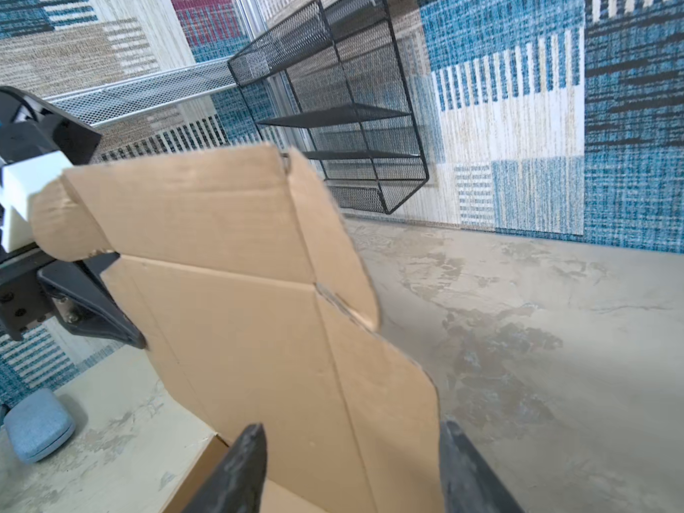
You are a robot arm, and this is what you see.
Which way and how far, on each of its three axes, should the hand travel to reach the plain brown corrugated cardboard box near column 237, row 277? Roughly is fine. 49 mm left, 15 mm up and 62 mm forward to get there.
